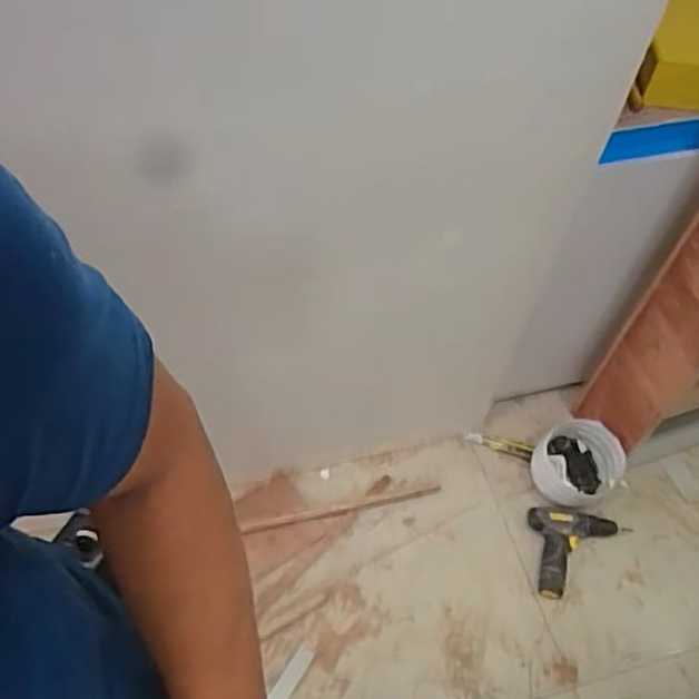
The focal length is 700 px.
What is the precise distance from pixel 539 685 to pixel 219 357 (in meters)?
0.910

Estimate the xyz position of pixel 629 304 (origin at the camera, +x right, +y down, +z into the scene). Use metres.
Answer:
(0.581, -0.094, 1.449)

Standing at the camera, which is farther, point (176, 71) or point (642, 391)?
point (642, 391)

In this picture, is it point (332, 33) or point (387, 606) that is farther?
point (387, 606)

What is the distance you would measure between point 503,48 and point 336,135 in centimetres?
20.8

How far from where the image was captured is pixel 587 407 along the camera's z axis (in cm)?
158.9

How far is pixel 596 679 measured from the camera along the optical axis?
1378mm

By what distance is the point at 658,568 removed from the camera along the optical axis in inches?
59.45

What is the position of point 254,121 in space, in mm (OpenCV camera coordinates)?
(-108, -258, 792)

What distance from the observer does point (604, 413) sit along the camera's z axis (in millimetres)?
1562

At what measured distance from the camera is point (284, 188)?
0.890 metres

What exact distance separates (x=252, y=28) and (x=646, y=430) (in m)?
1.203

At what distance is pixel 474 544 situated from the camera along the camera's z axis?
153.8 cm

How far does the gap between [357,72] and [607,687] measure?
1248 mm

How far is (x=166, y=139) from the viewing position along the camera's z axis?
2.651 feet

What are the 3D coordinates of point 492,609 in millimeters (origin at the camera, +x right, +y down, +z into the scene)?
(295, 537, 1442)

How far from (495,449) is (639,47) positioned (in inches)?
41.32

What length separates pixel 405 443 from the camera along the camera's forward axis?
1645mm

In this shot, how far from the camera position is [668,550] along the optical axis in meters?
1.532

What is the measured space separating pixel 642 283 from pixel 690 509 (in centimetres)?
57.9

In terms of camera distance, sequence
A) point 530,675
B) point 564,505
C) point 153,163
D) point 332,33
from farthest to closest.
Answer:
point 564,505 → point 530,675 → point 153,163 → point 332,33

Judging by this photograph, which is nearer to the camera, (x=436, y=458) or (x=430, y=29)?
(x=430, y=29)

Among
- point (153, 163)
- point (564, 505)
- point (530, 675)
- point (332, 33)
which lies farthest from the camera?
point (564, 505)
